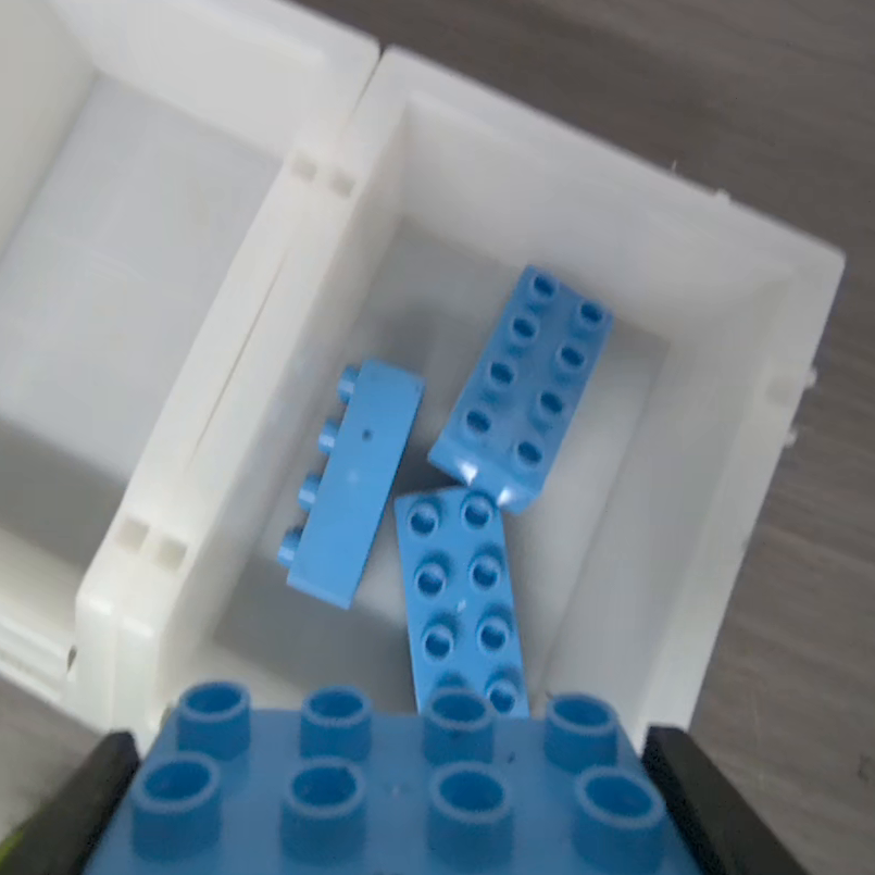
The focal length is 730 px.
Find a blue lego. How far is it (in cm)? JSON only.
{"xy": [444, 851], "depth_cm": 7.5}
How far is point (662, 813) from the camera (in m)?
0.075
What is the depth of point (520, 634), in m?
0.210
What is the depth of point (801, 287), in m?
0.172
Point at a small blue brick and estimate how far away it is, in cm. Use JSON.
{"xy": [501, 439], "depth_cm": 20.5}
